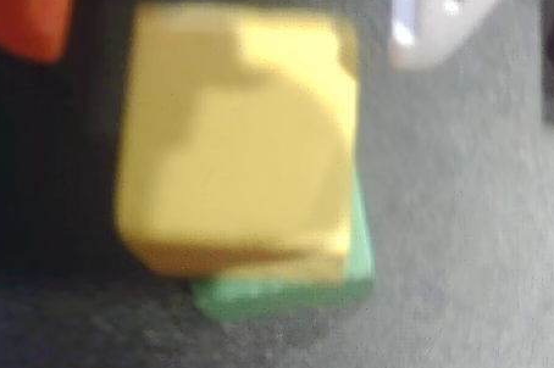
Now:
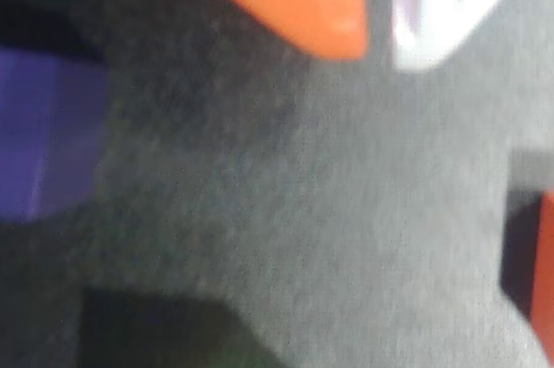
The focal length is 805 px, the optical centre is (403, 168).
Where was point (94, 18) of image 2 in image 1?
out of view
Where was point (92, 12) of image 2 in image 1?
out of view
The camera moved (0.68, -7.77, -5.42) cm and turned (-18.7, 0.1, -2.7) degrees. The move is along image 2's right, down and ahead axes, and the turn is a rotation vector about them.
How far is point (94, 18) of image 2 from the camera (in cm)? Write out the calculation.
Match in image 1: out of view, so can't triangulate
Depth: about 13.9 cm
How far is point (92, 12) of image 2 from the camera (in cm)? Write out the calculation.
Match in image 1: out of view, so can't triangulate
Depth: about 13.9 cm
